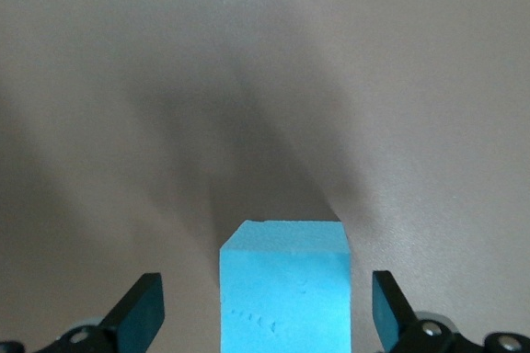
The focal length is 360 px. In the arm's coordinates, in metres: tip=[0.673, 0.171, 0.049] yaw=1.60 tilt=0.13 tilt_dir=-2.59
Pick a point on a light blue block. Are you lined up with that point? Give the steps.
Light blue block: pixel (284, 269)
Spot straight below the gripper: (268, 276)
Error right in the picture: about 0.009 m
Error up in the picture: about 0.008 m
Picture right, in the arm's axes = (cos(yaw), sin(yaw)) = (cos(1.60), sin(1.60)) = (-0.029, 1.000)
Picture up, in the arm's axes = (-sin(yaw), cos(yaw)) = (-1.000, -0.029)
Move = error right * picture right + error up * picture up = 0.009 * (-0.029, 1.000) + 0.008 * (-1.000, -0.029) = (-0.008, 0.009) m
New position = tip + move = (0.673, 0.171) + (-0.008, 0.009) = (0.665, 0.180) m
Length of the move = sqrt((-0.008)^2 + 0.009^2) = 0.012 m
Lined up (within 0.02 m)? 0.012 < 0.02, so yes
